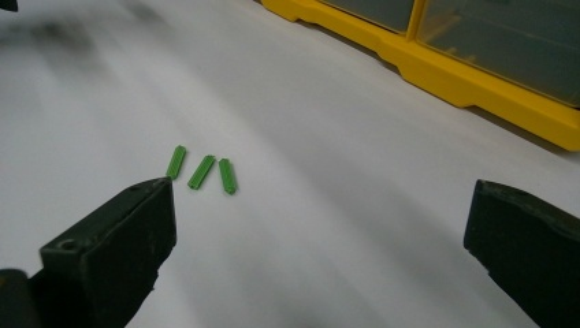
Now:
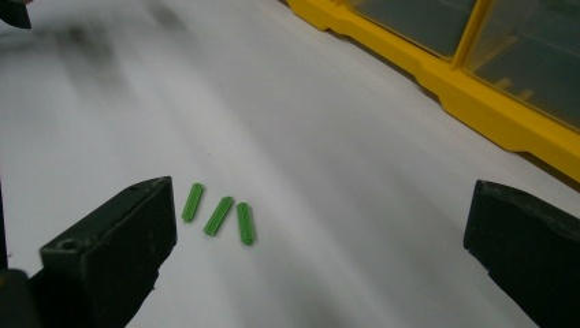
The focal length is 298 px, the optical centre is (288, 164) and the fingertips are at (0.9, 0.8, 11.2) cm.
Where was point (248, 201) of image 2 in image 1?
[230, 157]
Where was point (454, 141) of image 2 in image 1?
[414, 102]
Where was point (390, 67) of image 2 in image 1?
[354, 48]
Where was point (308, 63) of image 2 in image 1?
[280, 47]
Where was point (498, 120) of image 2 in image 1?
[450, 81]
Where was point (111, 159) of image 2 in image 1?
[94, 134]
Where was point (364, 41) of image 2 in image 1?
[330, 26]
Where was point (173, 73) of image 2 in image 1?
[153, 59]
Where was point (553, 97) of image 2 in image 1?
[492, 57]
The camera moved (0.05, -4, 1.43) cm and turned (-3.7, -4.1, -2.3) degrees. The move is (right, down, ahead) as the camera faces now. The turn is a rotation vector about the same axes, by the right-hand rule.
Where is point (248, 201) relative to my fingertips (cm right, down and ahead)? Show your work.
In image 1: (230, 157)
Lens distortion: small
Without the rotation = (230, 157) rotated by (3.7, 4.1, 2.3) degrees = (252, 136)
Disparity in y = 136 - 201 = -65 px
Pixels from centre = 136 - 164 = -28 px
Depth = (focal length · move down - pixels from centre · move ahead) / disparity = (298 · (-4) - (-28) · 1.43) / (-65) = (-1192 - (-40.04)) / (-65) = -1151.96 / (-65) = 17.7 cm
Right of the camera = (x - centre x) · depth / focal length = (248 - 288) · 17.7 / 298 = -2.4 cm
Down from the camera = (y - centre y) · depth / focal length = (201 - 164) · 17.7 / 298 = 2.2 cm
From the fingertips = (right, down, depth) - fingertips = (-2.4, 2.2, 17.7) - (0.9, 0.8, 11.2) = (-3.3, 1.4, 6.5) cm
Would closing now pinch that exact spot? no
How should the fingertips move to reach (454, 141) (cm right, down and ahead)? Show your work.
In image 1: (414, 102)
Lens distortion: small
Without the rotation = (414, 102) rotated by (3.7, 4.1, 2.3) degrees = (445, 85)
Disparity in y = 85 - 141 = -56 px
Pixels from centre = 85 - 164 = -79 px
Depth = (focal length · move down - pixels from centre · move ahead) / disparity = (298 · (-4) - (-79) · 1.43) / (-56) = (-1192 - (-112.97)) / (-56) = -1079.03 / (-56) = 19.3 cm
Right of the camera = (x - centre x) · depth / focal length = (454 - 288) · 19.3 / 298 = 10.8 cm
Down from the camera = (y - centre y) · depth / focal length = (141 - 164) · 19.3 / 298 = -1.5 cm
From the fingertips = (right, down, depth) - fingertips = (10.8, -1.5, 19.3) - (0.9, 0.8, 11.2) = (9.9, -2.3, 8.1) cm
Would closing now pinch that exact spot? no
